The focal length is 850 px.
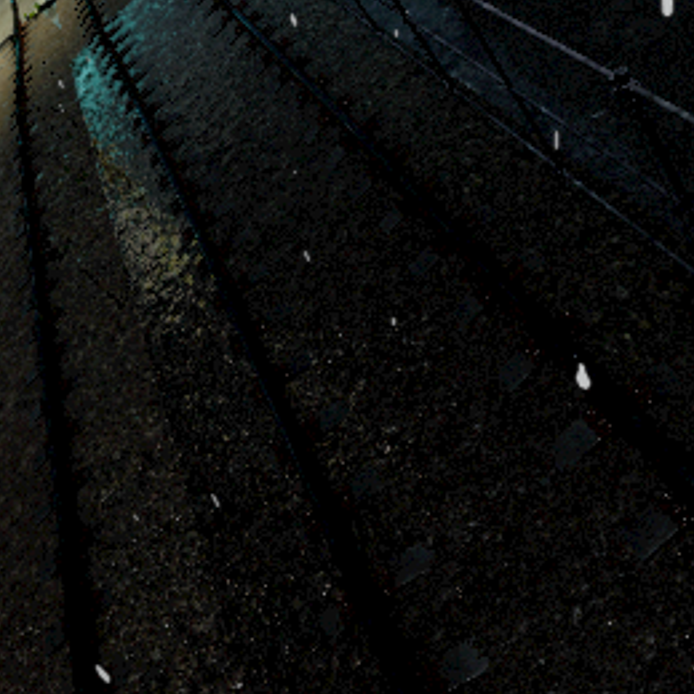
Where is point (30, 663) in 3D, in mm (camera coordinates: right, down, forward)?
(-2788, 2738, 7487)

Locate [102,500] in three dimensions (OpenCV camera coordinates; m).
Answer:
(-2.37, 1.45, 8.15)

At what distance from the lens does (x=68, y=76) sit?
1652 centimetres

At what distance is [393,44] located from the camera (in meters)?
9.98

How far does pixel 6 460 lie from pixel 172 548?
3194 mm

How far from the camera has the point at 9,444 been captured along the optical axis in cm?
968

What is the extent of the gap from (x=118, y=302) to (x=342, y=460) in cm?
433

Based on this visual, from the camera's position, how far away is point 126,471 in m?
8.27

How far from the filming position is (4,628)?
794 centimetres

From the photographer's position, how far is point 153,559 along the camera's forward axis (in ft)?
24.4

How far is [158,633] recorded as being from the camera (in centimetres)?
692

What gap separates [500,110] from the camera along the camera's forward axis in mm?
8340

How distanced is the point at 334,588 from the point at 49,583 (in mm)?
3228

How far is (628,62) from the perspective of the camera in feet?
27.0

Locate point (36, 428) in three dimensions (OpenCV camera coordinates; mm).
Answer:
(-3571, 914, 9540)
